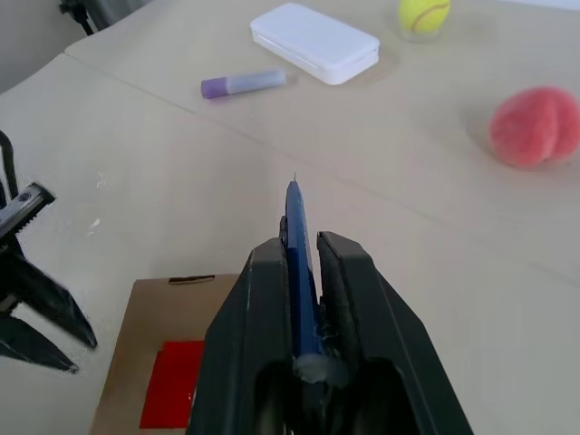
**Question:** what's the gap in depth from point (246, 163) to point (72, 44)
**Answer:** 10.9 inches.

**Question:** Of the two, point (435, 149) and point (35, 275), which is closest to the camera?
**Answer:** Point (35, 275).

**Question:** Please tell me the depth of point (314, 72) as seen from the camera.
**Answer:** 18.0 inches.

